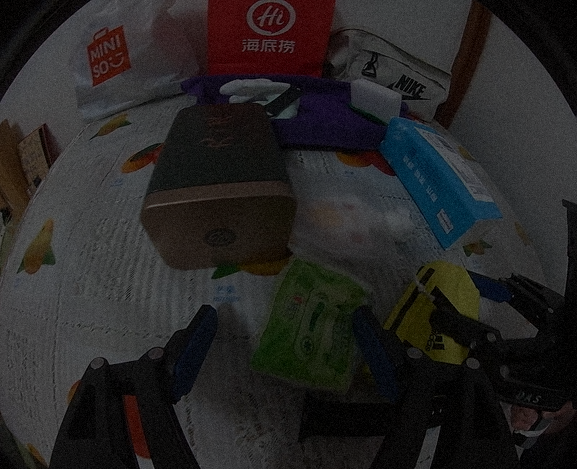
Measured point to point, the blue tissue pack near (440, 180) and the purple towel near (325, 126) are 12.8 centimeters apart.
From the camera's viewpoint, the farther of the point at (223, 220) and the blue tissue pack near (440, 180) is the blue tissue pack near (440, 180).
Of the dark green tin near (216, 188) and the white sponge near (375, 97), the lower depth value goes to the dark green tin.
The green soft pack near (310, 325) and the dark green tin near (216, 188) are 8.0 centimeters apart.
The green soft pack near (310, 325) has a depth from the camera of 10.5 centimeters.
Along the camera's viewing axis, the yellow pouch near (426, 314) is 12.0 centimeters out.
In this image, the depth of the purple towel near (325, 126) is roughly 20.1 centimeters.
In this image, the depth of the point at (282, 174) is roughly 10.8 centimeters.
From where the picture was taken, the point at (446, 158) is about 17.0 centimeters away.
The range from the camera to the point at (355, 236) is 15.0 centimeters.
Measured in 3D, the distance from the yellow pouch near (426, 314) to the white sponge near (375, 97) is 30.2 centimeters.
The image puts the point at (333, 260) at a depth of 13.1 centimeters.
